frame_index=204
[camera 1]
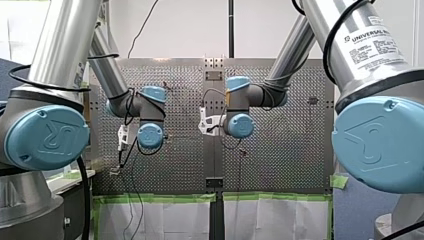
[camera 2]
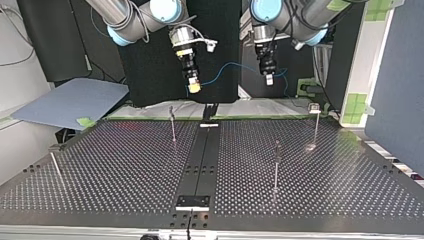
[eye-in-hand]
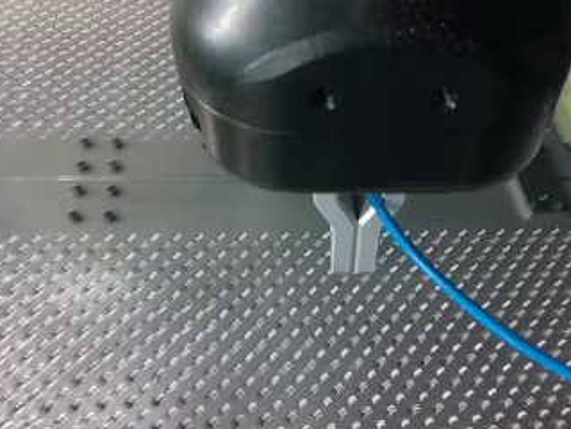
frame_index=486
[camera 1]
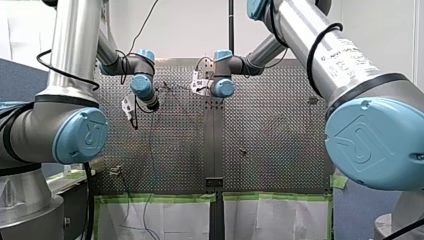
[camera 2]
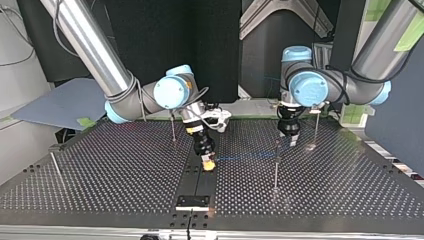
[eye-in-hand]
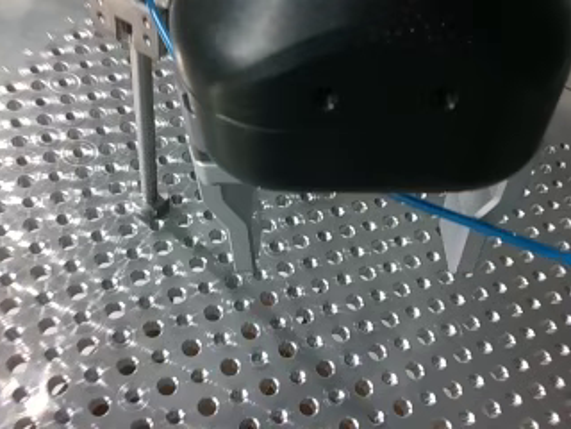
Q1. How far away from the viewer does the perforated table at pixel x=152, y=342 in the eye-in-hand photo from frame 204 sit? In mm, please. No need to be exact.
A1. 446

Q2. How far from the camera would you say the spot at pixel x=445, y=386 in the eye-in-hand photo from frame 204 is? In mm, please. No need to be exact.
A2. 442

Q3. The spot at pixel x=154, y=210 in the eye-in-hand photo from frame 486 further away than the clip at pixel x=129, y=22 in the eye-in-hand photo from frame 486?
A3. Yes

